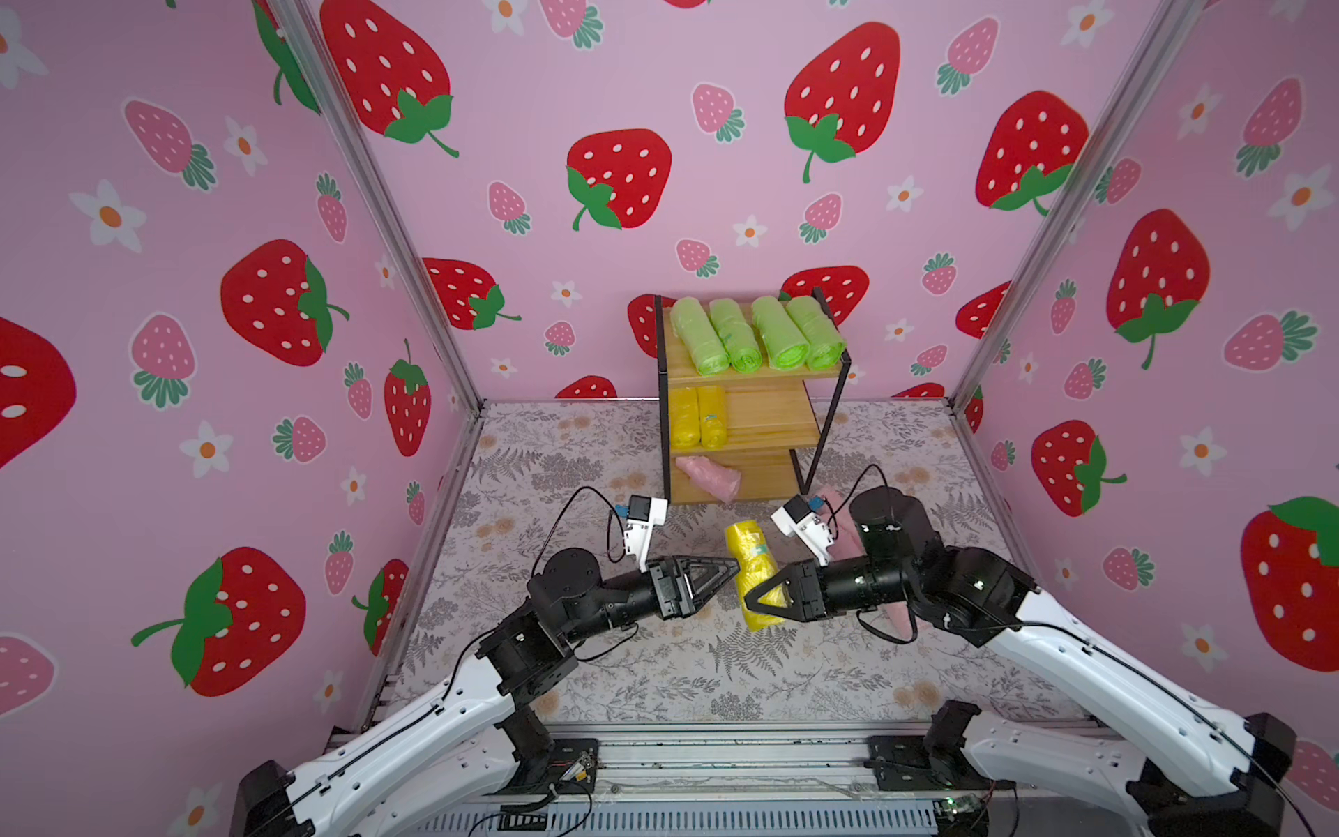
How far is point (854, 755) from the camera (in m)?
0.777
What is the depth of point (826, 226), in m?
0.943
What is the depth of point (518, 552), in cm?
98.1
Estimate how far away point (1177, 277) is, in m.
0.707
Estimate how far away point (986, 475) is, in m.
1.159
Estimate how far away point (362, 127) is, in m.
0.803
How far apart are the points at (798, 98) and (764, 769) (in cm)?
102.9
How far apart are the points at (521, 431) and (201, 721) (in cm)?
72.0
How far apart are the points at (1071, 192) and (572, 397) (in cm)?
106.1
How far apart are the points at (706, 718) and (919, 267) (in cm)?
91.9
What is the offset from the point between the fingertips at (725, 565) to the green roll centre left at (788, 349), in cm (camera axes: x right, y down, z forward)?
10.7, -29.8, 14.9
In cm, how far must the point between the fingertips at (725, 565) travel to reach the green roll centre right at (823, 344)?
37.0
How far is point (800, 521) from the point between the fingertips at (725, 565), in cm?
10.7
